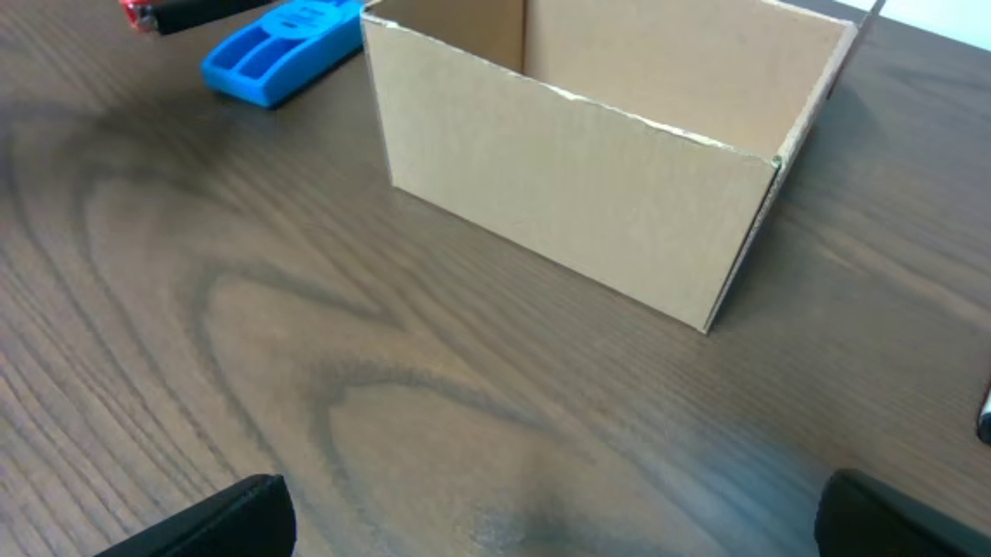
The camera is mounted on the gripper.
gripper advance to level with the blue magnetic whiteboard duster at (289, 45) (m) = 0.33
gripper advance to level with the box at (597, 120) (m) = 0.15
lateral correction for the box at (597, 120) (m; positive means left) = -0.02
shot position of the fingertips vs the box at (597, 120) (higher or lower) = lower
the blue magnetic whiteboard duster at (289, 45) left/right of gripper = left
